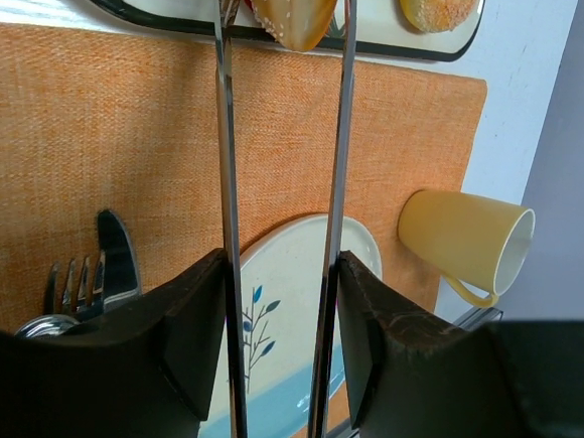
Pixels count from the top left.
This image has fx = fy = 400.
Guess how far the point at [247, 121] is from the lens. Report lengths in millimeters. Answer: 222 mm.
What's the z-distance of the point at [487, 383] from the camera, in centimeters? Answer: 3.8 cm.
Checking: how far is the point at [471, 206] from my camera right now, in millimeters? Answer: 345 mm.
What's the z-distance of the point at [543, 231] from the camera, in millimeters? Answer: 720 mm.
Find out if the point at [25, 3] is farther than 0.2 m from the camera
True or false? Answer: False.
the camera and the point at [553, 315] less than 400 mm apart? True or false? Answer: False.
